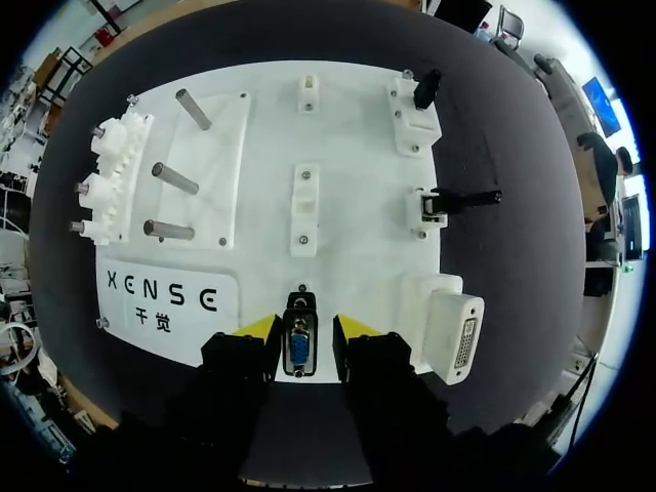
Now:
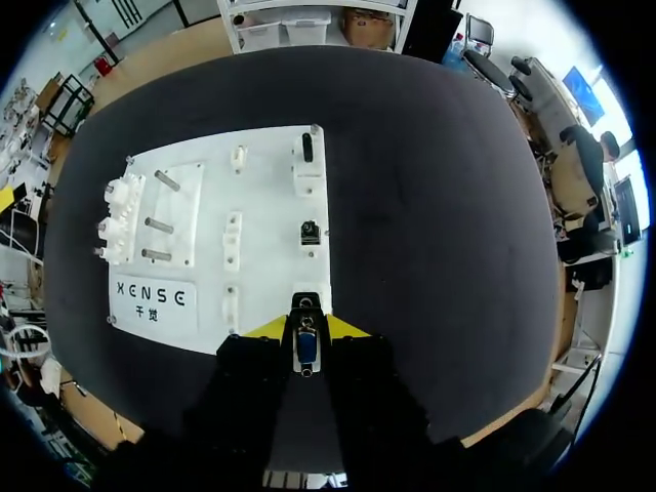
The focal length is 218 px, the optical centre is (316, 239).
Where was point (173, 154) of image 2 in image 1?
[199, 85]
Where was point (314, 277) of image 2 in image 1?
[422, 267]
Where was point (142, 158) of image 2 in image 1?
[151, 95]
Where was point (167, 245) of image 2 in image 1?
[188, 214]
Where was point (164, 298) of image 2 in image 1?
[181, 299]
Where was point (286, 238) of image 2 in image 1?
[386, 210]
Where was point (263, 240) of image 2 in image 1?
[355, 210]
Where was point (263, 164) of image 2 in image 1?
[346, 104]
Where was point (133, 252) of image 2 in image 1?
[130, 226]
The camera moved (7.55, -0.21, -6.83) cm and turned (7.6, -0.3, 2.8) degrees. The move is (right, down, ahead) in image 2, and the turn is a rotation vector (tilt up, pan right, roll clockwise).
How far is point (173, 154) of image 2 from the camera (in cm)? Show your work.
Match in image 1: (199, 85)
Lens distortion: too large to triangulate
Depth ≈ 22.4 cm
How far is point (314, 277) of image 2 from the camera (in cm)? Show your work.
Match in image 1: (422, 267)
Lens distortion: too large to triangulate
Depth ≈ 20.0 cm
